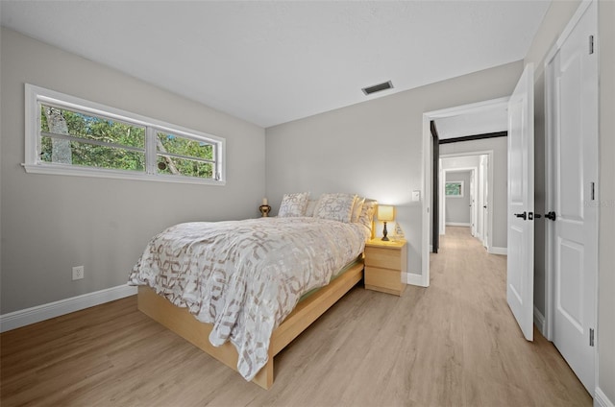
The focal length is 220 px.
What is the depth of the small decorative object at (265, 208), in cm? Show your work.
Endpoints: (262, 199), (269, 215)
Actual span: about 32.6 cm
Span in the image = sqrt((269 - 262)^2 + (215 - 199)^2) = 17 px
Depth = focal length * actual span / span in the image = 220 * 32.6 / 17 = 421.9 cm
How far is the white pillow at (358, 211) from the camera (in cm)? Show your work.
Endpoints: (361, 197), (353, 222)
Actual span: about 35.8 cm
Span in the image = sqrt((361 - 353)^2 + (222 - 197)^2) = 26 px
Depth = focal length * actual span / span in the image = 220 * 35.8 / 26 = 302.9 cm
